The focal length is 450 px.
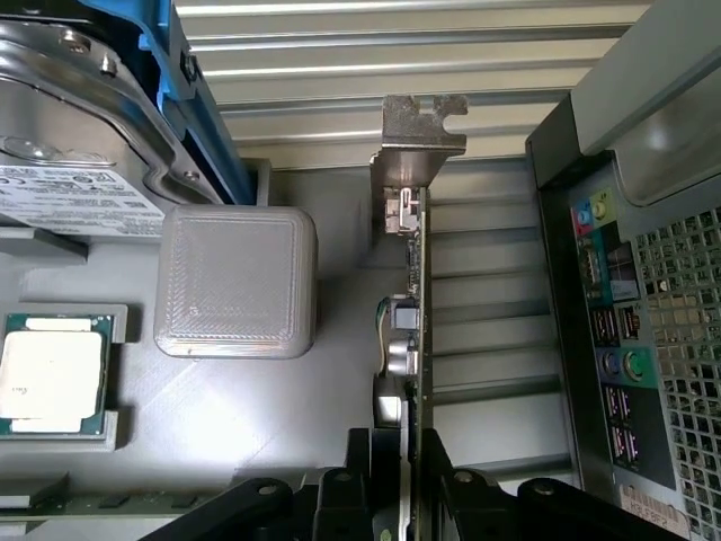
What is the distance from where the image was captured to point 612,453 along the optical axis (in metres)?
0.202

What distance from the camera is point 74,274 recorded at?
208mm

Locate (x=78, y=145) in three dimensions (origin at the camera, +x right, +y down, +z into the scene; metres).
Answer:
(-0.068, -0.032, 0.107)

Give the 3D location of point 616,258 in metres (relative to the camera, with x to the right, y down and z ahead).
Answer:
(0.111, -0.007, 0.190)

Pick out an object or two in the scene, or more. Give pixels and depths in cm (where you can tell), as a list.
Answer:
- processor chip (51, 378): 18.7 cm
- notched metal bracket (424, 135)
- hard drive (68, 148): 10.8 cm
- square gray block (233, 282): 7.6 cm

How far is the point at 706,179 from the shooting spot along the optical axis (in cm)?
14.3

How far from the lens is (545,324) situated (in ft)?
0.747

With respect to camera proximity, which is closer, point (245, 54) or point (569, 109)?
point (569, 109)

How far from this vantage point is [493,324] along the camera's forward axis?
0.227 m

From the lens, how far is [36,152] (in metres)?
0.111

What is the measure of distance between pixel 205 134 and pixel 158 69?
0.097 ft

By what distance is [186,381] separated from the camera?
204 millimetres

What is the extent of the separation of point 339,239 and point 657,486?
0.171 meters

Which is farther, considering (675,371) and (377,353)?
(377,353)

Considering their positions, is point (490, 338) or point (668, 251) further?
point (490, 338)

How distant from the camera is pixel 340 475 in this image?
0.106 metres

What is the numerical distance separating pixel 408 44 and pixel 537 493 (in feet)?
0.777

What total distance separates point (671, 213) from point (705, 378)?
0.190 ft
